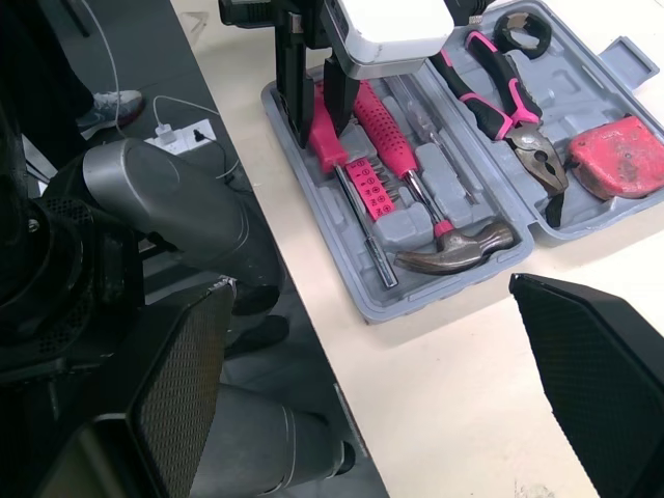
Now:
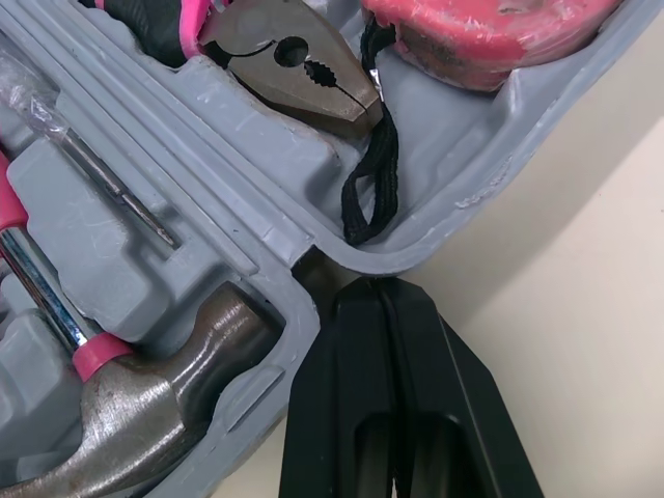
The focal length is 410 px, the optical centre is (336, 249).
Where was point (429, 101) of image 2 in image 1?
[581, 193]
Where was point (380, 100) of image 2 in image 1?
[566, 186]
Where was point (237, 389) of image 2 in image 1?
[501, 253]
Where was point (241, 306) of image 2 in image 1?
[508, 229]
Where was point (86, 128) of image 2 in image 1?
[452, 147]
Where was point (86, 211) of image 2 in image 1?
[450, 177]
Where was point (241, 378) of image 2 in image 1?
[502, 250]
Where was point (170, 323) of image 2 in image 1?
[472, 227]
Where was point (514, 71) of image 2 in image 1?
[615, 196]
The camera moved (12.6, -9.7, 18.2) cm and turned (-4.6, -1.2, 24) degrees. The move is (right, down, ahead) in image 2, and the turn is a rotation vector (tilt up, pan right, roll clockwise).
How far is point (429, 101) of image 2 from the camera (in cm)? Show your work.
In image 1: (581, 193)
Lens distortion: small
With the camera's turn undone = (581, 193) rotated by (4.6, 1.2, -24) degrees = (546, 58)
Parallax in x = 546 - 429 = 117 px
Pixels from centre = 546 - 336 = 210 px
Depth = (focal length * move right - pixels from centre * move ahead) / parallax = (410 * 12.6 - 210 * 18.2) / 117 = (5166 - 3822) / 117 = 1344 / 117 = 11.5 cm
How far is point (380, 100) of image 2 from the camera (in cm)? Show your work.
In image 1: (566, 186)
Lens distortion: small
With the camera's turn undone = (566, 186) rotated by (4.6, 1.2, -24) degrees = (529, 58)
Parallax in x = 529 - 380 = 149 px
Pixels from centre = 529 - 336 = 193 px
Depth = (focal length * move right - pixels from centre * move ahead) / parallax = (410 * 12.6 - 193 * 18.2) / 149 = (5166 - 3512.6) / 149 = 1653.4 / 149 = 11.1 cm
